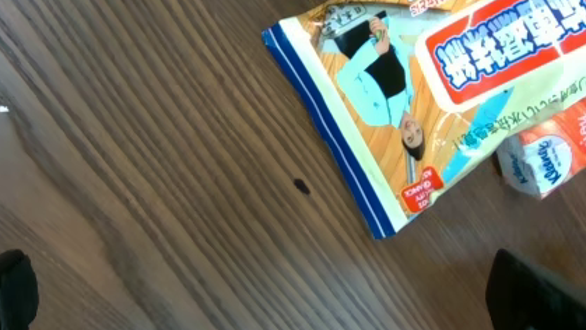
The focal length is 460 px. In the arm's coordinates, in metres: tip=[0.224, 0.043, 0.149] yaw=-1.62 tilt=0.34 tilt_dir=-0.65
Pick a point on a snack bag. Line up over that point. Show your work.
Snack bag: at (539, 14)
Spot straight below the gripper: (202, 124)
Error right in the image ≈ 0.172 m
Error up in the image ≈ 0.063 m
Image right, in the arm's axes = (cos(yaw), sin(yaw)) = (cos(-1.62), sin(-1.62)) = (-0.049, -0.999)
Image up, in the arm's axes = (-sin(yaw), cos(yaw)) = (0.999, -0.049)
Move = error right × image right + error up × image up = 0.172 × (-0.049, -0.999) + 0.063 × (0.999, -0.049) = (0.055, -0.175) m
New position = tip + move = (0.224, 0.043) + (0.055, -0.175) = (0.279, -0.132) m
Length of the move = √(0.055² + (-0.175)²) = 0.183 m
Already lined up (within 0.02 m)? 0.183 ≥ 0.02, so no
